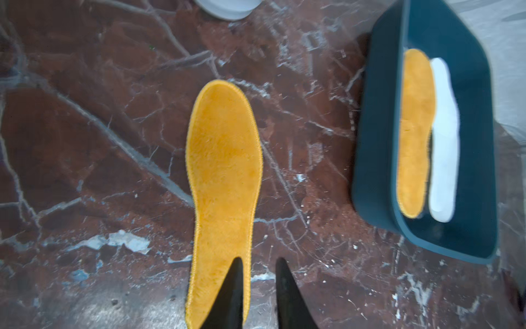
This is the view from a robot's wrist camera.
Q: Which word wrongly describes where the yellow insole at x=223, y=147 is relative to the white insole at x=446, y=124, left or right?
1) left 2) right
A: 2
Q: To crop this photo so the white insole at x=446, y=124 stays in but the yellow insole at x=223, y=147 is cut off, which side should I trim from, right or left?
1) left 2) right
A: 1
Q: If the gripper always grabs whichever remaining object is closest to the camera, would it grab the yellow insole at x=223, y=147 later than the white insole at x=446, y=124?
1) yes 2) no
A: 2
